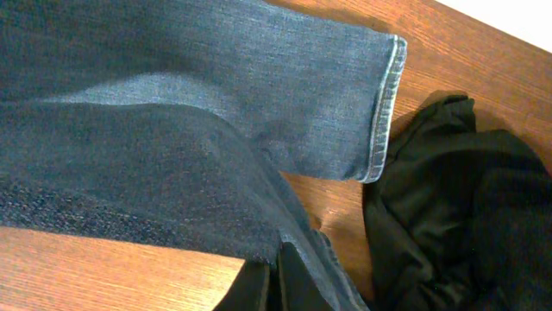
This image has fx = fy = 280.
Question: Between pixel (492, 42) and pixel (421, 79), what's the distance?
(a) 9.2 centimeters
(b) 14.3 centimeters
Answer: (a) 9.2 centimeters

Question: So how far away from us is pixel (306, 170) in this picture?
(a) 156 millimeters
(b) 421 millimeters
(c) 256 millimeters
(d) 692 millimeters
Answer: (c) 256 millimeters

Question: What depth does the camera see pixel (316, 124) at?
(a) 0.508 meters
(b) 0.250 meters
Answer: (b) 0.250 meters

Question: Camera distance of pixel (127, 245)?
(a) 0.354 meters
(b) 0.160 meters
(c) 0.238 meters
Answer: (c) 0.238 meters

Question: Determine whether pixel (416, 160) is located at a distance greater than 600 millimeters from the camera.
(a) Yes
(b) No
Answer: (b) No

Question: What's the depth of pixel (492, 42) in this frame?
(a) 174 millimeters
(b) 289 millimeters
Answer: (b) 289 millimeters

